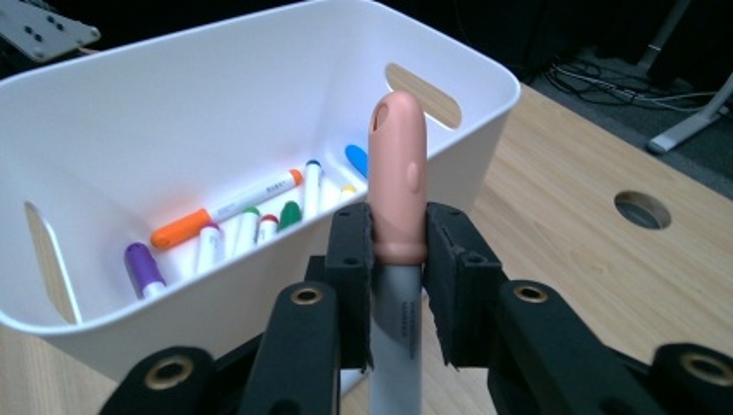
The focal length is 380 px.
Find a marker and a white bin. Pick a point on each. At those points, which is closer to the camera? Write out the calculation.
Marker: pixel (178, 230), depth ≈ 29.8 cm
White bin: pixel (156, 123), depth ≈ 26.1 cm
Compare the depths: 26.1 < 29.8
Closer to the camera: white bin
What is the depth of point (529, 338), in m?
0.057
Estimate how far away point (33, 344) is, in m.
0.253
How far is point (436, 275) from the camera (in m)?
0.089
